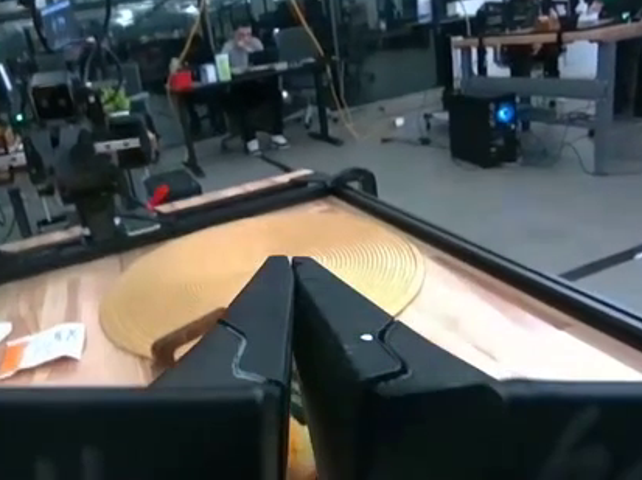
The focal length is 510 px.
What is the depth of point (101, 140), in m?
0.563
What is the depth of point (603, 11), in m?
2.836
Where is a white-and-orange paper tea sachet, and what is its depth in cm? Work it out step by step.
Position in the image: (55, 342)
Edge pixels: (2, 359), (84, 338)
Span in the image = √((84 - 2)² + (359 - 338)²) = 85 px
Real span ≈ 8.2 cm
Depth = focal length · real span / span in the image = 510 · 8.2 / 85 = 49.2 cm
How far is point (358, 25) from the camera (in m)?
4.684
